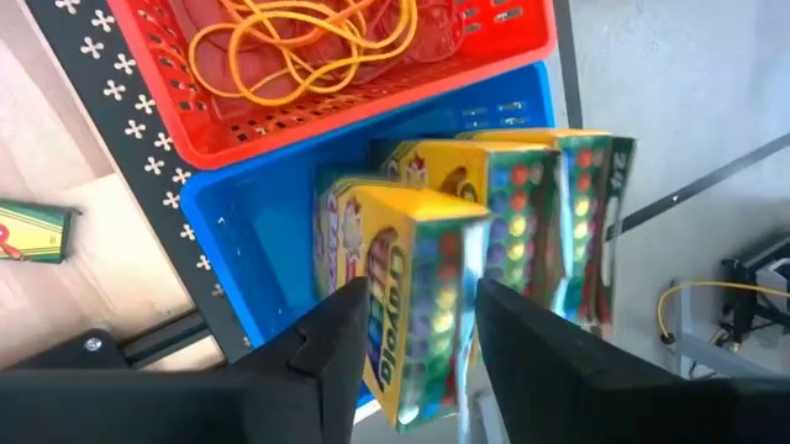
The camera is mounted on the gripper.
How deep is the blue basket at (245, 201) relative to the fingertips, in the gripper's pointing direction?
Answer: 3.3 in
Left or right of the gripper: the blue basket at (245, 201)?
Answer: Left
